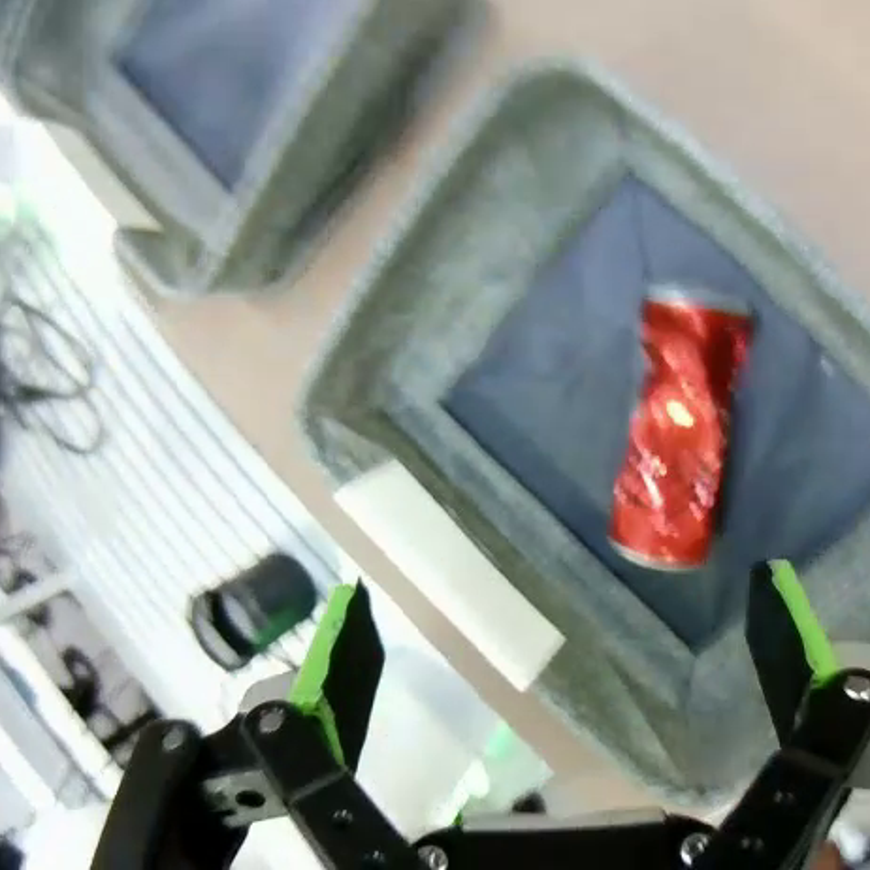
What's your best estimate of how long the red can at <682, 434> is in cm? Round it. Tell me briefly.
It's about 13 centimetres long.
Camera-to-red can at <682, 434> range in cm? Round it. Tell me briefly.
31 centimetres, roughly.
Confirm or deny: the red can at <682, 434> is wider than 3 centimetres. Return a boolean.
True
What is the direct line distance between the red can at <682, 434> and the CAN basket at <407, 324> in cm? Round it. Tell me briefly.
Approximately 15 centimetres.
